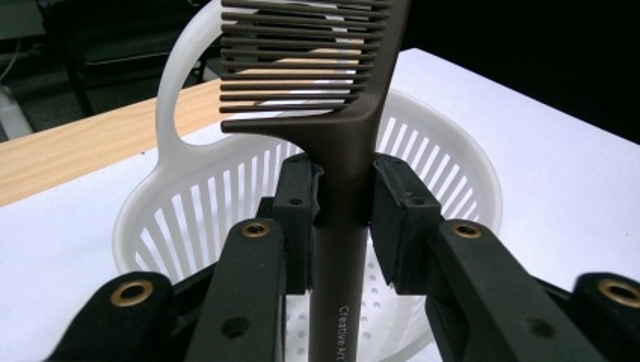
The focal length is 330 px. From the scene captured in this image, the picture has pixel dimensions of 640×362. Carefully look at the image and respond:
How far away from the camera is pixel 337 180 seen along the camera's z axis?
0.325 feet

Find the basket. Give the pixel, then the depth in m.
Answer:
(453,142), 0.147 m

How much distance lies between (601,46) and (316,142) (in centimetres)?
105.0

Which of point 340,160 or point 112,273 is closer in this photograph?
point 340,160

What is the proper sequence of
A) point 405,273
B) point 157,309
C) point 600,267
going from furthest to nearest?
1. point 600,267
2. point 405,273
3. point 157,309

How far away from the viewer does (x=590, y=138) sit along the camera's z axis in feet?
1.175

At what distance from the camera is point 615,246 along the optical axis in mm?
243

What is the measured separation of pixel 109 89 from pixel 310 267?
1676 mm

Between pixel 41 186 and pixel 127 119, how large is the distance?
9.4cm

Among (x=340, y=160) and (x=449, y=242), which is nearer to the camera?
(x=449, y=242)

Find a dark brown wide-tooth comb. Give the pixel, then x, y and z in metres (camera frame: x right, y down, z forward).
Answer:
[340,128], at (0.006, -0.015, 0.096)

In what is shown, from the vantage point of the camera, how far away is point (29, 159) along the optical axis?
0.252 metres

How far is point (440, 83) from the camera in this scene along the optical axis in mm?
405

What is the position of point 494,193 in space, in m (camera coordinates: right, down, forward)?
(0.059, 0.004, 0.111)

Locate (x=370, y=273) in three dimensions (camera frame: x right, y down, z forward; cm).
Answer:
(3.0, 5.5, 19.6)

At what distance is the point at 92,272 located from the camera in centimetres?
17.5

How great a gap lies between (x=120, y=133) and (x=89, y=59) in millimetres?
669

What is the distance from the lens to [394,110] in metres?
0.167

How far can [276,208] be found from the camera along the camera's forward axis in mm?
78
